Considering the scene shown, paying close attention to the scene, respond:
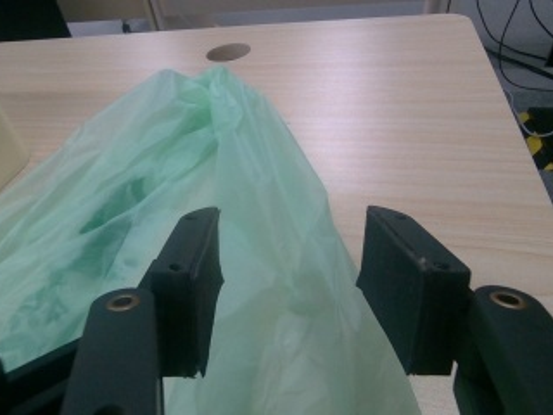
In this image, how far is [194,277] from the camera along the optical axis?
0.236 ft

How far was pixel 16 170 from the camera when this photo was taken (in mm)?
282

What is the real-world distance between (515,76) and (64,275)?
1812 millimetres

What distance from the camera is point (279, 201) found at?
19.9cm

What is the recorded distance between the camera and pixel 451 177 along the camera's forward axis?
0.23m

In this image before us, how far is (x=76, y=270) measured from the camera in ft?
0.62

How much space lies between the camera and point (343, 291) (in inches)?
6.26

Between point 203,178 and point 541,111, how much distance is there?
145.5 centimetres

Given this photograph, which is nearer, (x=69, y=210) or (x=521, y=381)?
(x=521, y=381)

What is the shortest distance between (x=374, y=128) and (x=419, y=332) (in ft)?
0.72

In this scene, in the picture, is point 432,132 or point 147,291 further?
point 432,132

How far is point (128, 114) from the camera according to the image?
0.861 feet

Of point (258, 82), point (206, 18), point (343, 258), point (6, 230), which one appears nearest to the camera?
point (343, 258)

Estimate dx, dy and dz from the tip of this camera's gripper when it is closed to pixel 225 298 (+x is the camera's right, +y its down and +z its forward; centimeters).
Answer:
(-2.6, 3.4, 5.5)

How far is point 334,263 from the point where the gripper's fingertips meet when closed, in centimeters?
6.2

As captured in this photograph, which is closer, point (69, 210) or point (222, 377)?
point (222, 377)

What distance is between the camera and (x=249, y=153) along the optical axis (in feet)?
0.72

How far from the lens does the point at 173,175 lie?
0.24m

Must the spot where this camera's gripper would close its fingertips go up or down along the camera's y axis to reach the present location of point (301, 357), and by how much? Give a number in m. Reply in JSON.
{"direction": "down", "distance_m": 0.055}

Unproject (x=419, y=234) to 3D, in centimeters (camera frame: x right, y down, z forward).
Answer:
(3.2, 0.6, 8.5)

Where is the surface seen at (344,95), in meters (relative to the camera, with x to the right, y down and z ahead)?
(0.056, -0.092, 0.315)

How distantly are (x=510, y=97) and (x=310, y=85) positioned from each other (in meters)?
1.43

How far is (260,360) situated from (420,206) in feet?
0.41

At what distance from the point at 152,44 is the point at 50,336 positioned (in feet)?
1.33

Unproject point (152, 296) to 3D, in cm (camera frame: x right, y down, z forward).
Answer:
(-2.3, 1.6, 6.8)

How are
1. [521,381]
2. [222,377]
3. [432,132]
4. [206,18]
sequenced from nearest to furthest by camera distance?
[521,381]
[222,377]
[432,132]
[206,18]

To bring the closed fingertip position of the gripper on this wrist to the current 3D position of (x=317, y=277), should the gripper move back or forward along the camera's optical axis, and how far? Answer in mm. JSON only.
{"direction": "forward", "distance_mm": 54}
